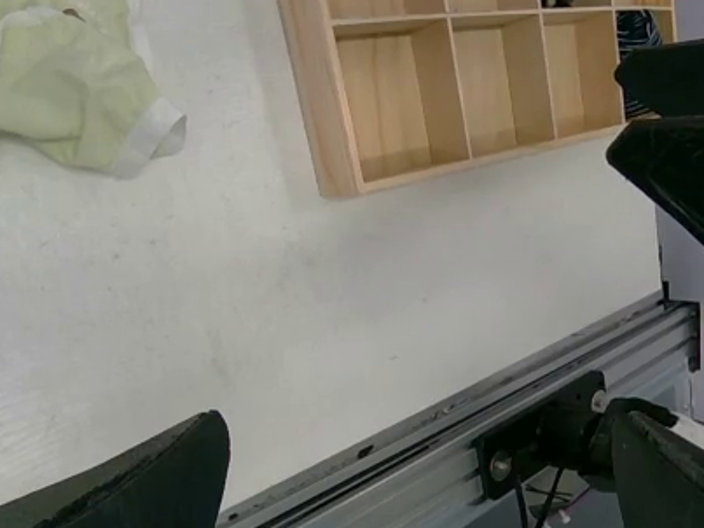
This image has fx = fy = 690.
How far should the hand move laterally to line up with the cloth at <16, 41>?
left 23.3 centimeters
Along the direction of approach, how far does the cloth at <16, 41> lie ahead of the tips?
roughly 27.7 centimeters
